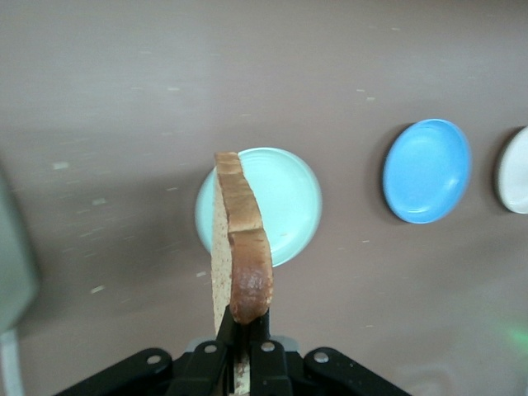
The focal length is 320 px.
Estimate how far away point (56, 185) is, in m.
0.431
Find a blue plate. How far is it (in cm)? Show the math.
Position in the image: (427, 164)
Edge pixels: (426, 120), (426, 223)
Span in the image = 223 − 120 = 103 px
Actual span ≈ 19.5 cm
Distance from the camera = focal length × actual span ÷ span in the image = 320 × 19.5 ÷ 103 = 60.6 cm
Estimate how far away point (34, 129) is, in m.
0.411
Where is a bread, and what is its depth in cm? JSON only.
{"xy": [241, 255], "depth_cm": 14.0}
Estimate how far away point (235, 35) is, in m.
0.462
